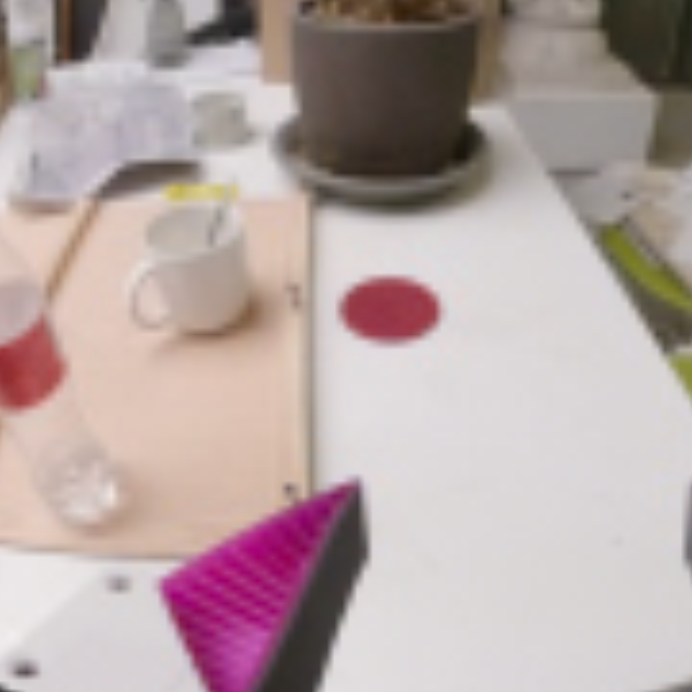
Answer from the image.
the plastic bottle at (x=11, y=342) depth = 342 millimeters.
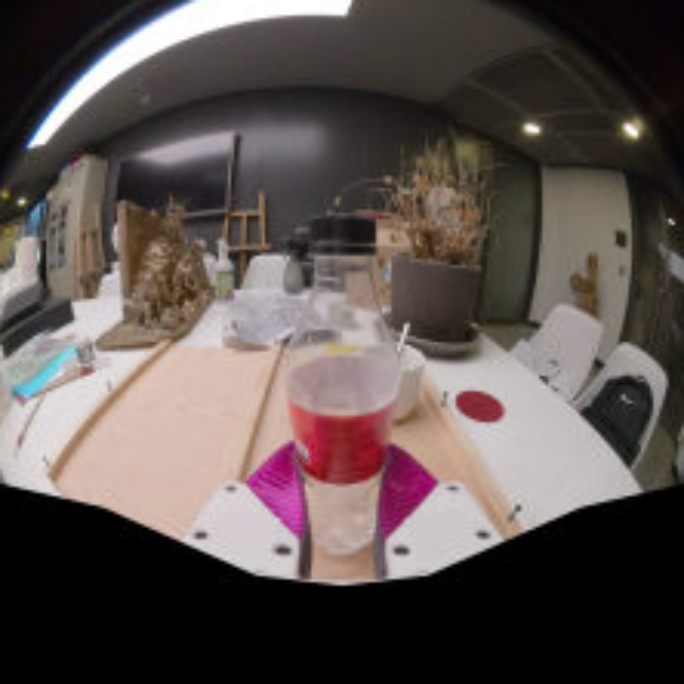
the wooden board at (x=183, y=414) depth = 339 millimeters.
